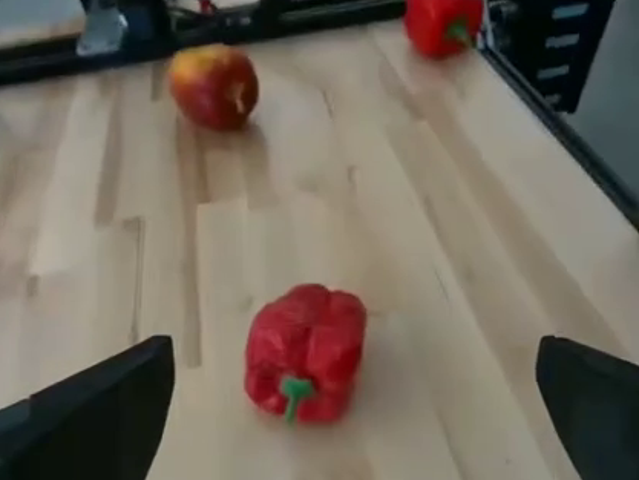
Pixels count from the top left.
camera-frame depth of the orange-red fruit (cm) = 43.9
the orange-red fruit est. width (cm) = 8.2
